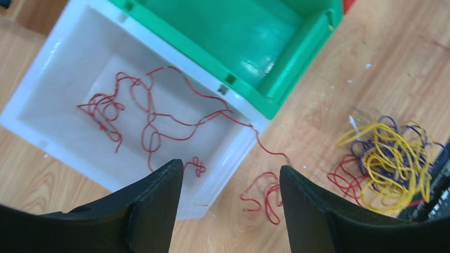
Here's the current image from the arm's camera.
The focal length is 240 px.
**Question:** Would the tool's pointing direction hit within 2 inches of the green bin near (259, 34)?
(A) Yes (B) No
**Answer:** A

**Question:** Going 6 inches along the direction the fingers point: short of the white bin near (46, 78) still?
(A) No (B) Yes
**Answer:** A

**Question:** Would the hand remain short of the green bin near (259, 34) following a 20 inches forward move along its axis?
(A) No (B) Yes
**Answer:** A

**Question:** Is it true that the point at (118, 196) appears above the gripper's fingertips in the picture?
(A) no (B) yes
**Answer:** A

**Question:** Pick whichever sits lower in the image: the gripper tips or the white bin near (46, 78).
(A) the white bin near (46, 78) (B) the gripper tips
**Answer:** B

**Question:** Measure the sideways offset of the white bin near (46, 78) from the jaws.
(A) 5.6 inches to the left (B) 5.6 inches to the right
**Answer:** A

